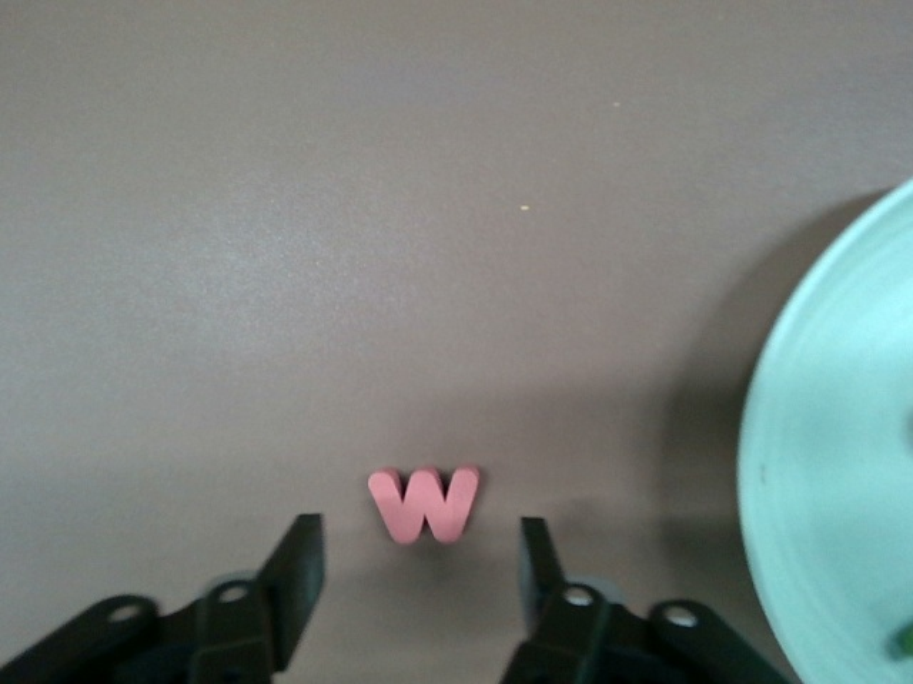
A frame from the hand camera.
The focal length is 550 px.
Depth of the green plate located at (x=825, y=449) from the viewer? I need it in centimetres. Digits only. 17.2
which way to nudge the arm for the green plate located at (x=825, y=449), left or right right
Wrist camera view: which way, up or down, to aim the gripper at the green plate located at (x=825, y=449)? up
